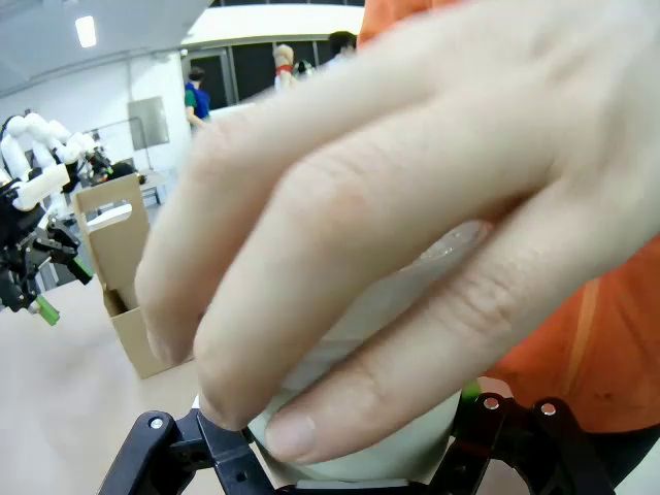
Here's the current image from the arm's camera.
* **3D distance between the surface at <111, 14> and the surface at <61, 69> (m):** 2.08
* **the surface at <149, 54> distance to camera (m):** 4.80
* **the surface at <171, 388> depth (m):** 0.38
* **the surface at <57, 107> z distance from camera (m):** 4.29
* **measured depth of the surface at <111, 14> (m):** 2.89
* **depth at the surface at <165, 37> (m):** 4.40
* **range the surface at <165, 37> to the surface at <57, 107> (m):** 1.98
